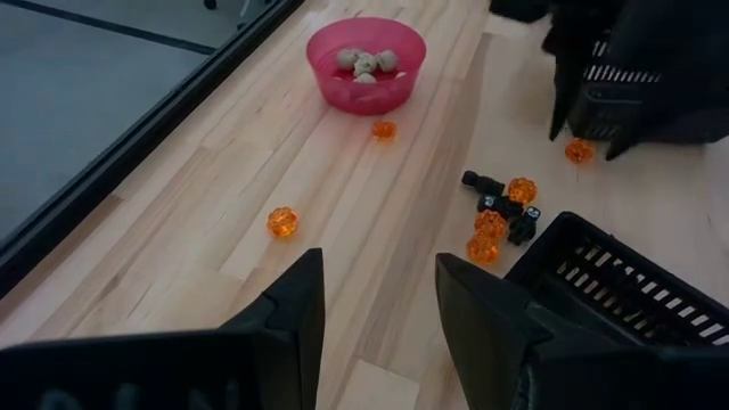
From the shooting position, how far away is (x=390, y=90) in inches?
13.77

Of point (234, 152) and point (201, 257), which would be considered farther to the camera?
point (234, 152)

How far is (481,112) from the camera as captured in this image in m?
0.371

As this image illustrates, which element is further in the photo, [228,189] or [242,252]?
[228,189]

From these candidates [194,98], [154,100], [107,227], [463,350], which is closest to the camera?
[463,350]

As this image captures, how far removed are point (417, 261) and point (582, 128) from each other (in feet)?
0.667

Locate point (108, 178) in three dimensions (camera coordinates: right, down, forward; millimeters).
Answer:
(-221, -26, 314)

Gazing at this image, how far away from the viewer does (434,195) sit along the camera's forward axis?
311mm

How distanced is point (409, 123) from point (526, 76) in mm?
154

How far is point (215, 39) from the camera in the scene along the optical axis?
1.986 m

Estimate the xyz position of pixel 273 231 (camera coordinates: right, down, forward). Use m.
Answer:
(-0.072, 0.018, 0.285)

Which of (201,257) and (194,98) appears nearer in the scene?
(201,257)

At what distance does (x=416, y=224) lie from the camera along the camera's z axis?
0.966ft

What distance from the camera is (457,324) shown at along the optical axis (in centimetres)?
9.4

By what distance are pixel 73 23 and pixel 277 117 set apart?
2.557m

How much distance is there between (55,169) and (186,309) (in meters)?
1.657

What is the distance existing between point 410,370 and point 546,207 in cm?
17.3

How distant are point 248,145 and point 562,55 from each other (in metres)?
0.265

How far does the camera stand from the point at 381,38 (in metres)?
0.399

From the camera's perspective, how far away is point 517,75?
1.332 ft

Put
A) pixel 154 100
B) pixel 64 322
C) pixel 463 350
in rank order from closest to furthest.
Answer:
pixel 463 350, pixel 64 322, pixel 154 100

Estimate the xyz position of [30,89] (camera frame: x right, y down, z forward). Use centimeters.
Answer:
(-161.5, -57.1, 175.3)

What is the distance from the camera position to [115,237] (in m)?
0.290
